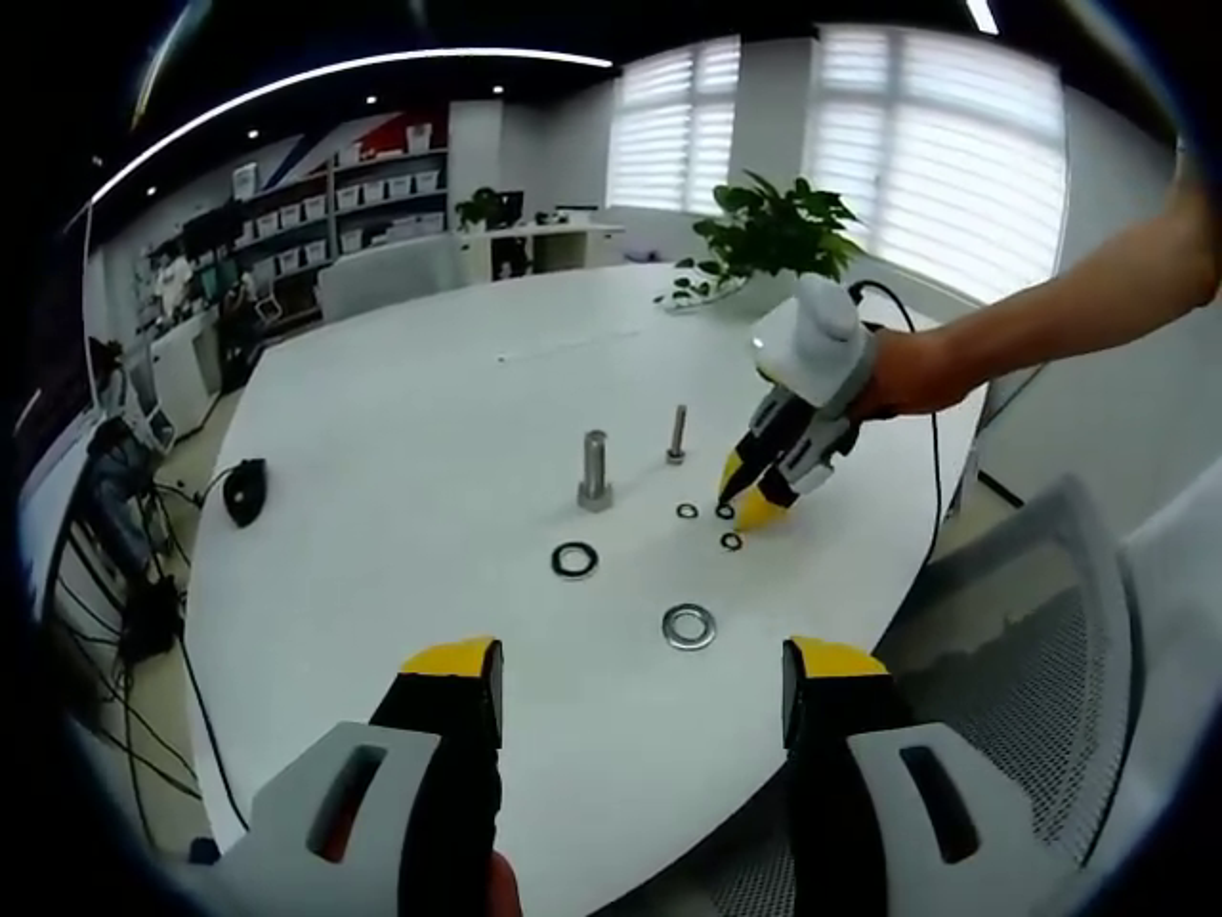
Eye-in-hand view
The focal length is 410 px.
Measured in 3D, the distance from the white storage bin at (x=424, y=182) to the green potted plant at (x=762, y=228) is 441.3 centimetres.
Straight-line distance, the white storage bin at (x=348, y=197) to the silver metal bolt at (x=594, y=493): 483.1 centimetres.
